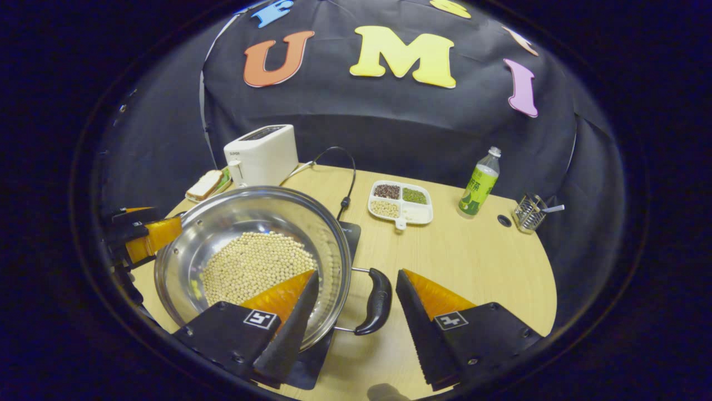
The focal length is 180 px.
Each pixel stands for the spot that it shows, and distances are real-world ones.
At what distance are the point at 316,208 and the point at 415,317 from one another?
0.166 metres

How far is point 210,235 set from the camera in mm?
208

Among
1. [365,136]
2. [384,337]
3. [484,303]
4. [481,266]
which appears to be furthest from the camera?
[365,136]

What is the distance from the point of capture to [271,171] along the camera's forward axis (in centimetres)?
40.1

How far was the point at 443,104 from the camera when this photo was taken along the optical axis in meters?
0.458

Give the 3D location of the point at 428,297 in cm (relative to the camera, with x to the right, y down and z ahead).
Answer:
(4.7, 6.9, 9.8)

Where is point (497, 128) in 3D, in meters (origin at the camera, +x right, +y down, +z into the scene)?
(0.516, -0.320, 0.450)

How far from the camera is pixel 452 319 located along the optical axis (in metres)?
0.062

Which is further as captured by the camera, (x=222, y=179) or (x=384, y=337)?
(x=222, y=179)

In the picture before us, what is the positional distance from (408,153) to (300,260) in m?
0.538

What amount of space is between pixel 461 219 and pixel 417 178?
287 mm

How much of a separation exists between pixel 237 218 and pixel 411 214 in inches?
13.93

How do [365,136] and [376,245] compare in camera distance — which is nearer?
[376,245]

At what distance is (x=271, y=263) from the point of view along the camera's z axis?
0.208 m

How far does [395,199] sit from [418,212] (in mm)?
68

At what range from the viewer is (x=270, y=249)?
225mm

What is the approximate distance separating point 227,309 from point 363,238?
11.67 inches

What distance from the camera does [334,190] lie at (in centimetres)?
46.4

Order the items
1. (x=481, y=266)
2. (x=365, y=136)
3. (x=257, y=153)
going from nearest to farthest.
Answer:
(x=481, y=266)
(x=257, y=153)
(x=365, y=136)

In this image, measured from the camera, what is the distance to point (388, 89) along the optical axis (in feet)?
1.513

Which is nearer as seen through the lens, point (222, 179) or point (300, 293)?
point (300, 293)

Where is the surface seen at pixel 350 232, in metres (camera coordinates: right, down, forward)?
(-0.011, 0.050, 0.286)

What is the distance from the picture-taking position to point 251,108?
0.502 meters
